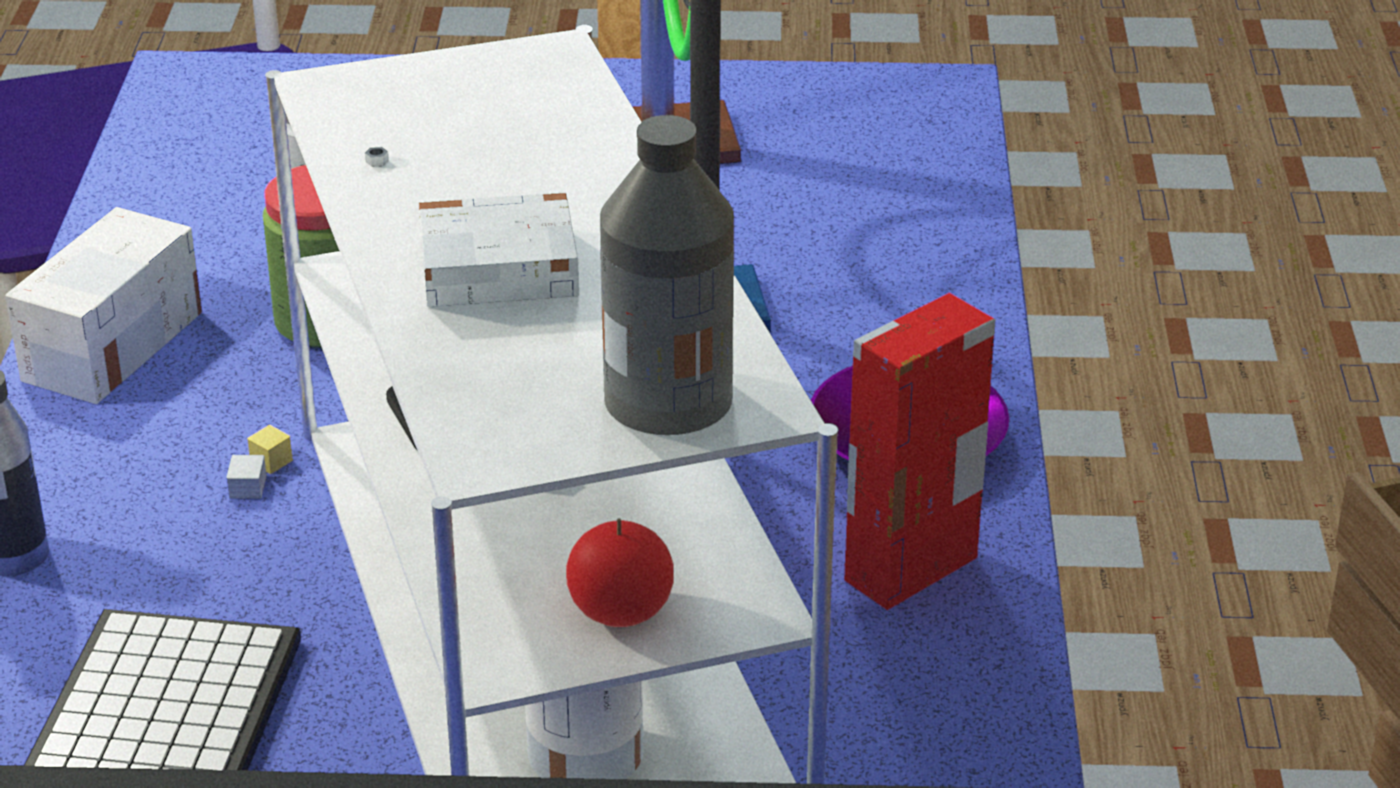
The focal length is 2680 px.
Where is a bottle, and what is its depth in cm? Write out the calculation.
Pixel: (667, 288)
Edge pixels: (666, 115), (666, 434)
Apparent size = 434 - 115 = 319 px
True size ≈ 17.1 cm
Depth = focal length · true size / apparent size = 2680 · 17.1 / 319 = 143.7 cm
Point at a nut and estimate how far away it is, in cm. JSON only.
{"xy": [376, 156], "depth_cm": 162.6}
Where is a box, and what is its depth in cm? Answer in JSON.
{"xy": [917, 448], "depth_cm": 167.4}
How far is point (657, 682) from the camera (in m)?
1.668
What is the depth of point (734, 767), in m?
1.605
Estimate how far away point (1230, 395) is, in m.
3.565
